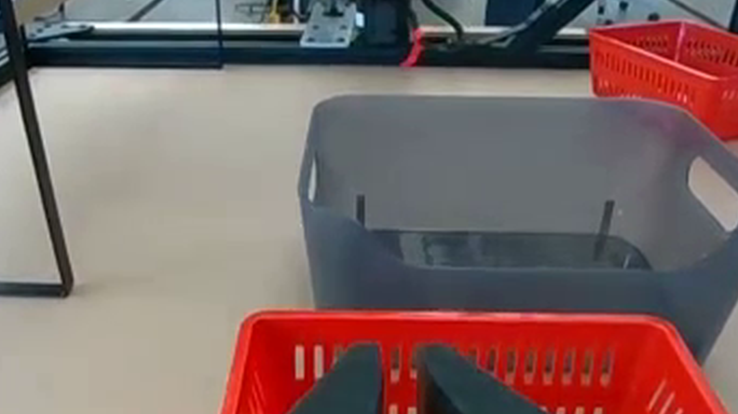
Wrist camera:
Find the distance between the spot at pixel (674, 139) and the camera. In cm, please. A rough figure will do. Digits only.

39

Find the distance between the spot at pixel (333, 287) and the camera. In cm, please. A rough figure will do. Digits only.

31

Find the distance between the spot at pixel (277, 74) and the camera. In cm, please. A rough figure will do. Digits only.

71

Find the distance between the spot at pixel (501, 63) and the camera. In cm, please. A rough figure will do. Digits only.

76

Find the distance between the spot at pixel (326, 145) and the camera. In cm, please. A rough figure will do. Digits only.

39

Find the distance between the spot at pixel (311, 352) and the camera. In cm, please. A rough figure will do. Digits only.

25

